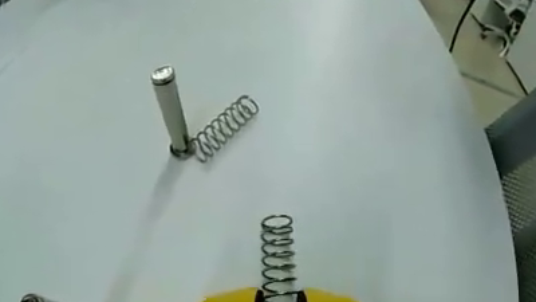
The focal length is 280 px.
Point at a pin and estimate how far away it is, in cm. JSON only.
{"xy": [169, 110], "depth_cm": 13.5}
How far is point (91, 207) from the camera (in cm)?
13.6
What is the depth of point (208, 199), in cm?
14.8
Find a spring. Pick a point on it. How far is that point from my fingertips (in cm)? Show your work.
Where the fingertips would meet: pixel (293, 292), depth: about 11.6 cm
Spring: pixel (276, 261), depth: about 13.0 cm
Ahead = object depth - fingertip depth = 13.0 - 11.6 = 1.4 cm
Right of the fingertips: about -0.8 cm
Down from the fingertips: about -1.0 cm
Distance = sqrt(ahead^2 + right^2 + down^2) = sqrt(1.4^2 + (-0.8)^2 + (-1.0)^2) = 1.9 cm
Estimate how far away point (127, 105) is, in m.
0.186
